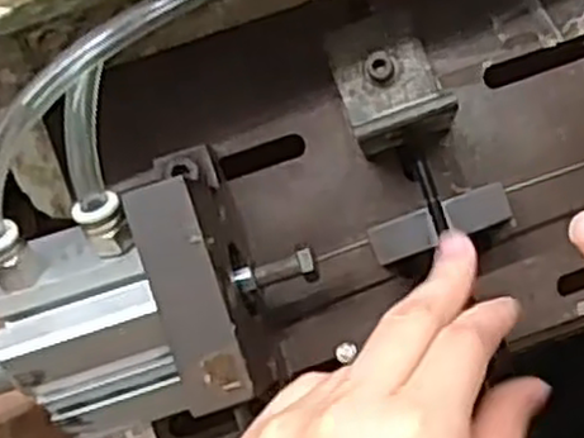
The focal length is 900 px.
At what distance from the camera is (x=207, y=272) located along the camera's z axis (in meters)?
0.277

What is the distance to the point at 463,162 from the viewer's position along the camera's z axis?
1.107ft

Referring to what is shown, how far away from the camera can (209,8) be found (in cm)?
36.9

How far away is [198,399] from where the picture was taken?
0.276m

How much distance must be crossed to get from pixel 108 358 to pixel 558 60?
0.195m

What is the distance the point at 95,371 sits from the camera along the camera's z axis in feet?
0.993

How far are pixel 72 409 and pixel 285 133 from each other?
0.406 ft

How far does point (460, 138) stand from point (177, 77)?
0.116 meters

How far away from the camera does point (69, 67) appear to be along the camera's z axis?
0.279 m

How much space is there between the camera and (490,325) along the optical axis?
0.265 meters

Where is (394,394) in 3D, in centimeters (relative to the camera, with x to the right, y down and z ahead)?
(2.7, 4.6, 23.2)

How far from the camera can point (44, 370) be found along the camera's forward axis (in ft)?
0.970

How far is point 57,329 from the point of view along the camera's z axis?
295 mm

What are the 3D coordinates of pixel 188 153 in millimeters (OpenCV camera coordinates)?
(-34, -23, 332)

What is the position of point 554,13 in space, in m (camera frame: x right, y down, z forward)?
(0.101, -0.080, 0.335)
